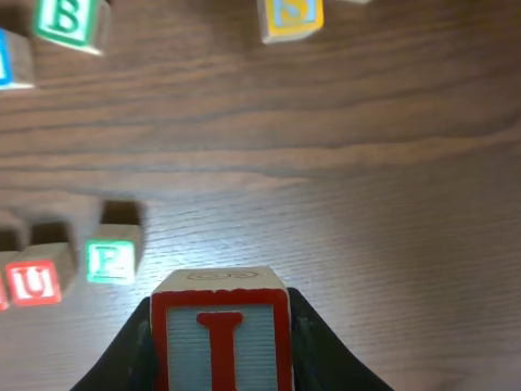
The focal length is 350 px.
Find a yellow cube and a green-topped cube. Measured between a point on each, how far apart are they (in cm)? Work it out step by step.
Yellow cube: pixel (292, 17), depth ≈ 18.7 cm
Green-topped cube: pixel (113, 246), depth ≈ 22.0 cm
Offset in the image plane ≈ 16.4 cm
Depth offset = 22.0 − 18.7 = 3.3 cm
Straight-line distance = √(offset in the image plane² + depth offset²) = √(16.4² + 3.3²) = 16.7 cm
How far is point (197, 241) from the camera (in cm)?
25.1
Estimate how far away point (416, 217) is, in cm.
24.8
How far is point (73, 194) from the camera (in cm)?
24.2
